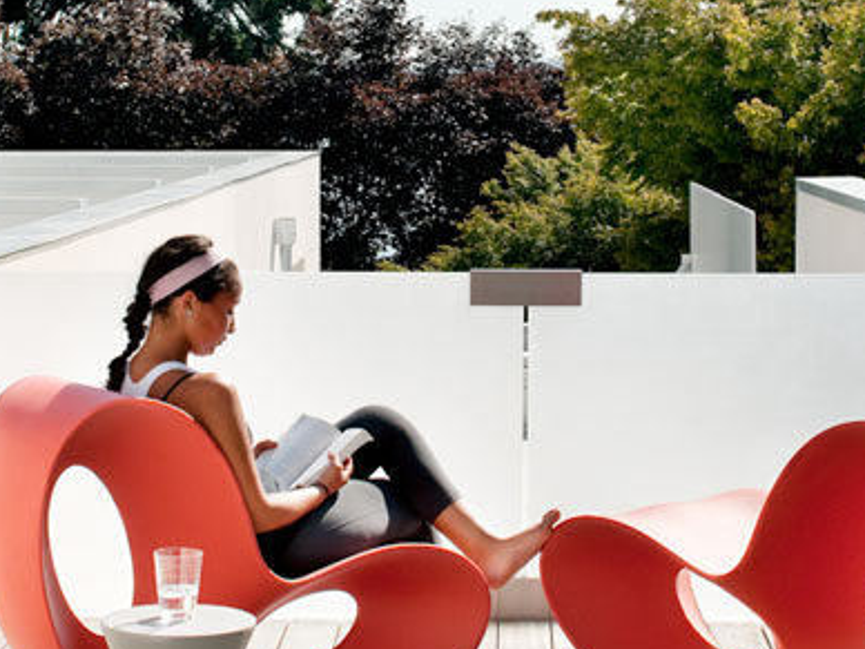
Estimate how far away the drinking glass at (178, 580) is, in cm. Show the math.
Endpoints: (178, 546), (178, 623)
True size: about 13.2 cm
Size in the image = 623 - 546 = 77 px
Focal length: about 1750 px
Depth = focal length * true size / size in the image = 1750 * 13.2 / 77 = 300.0 cm
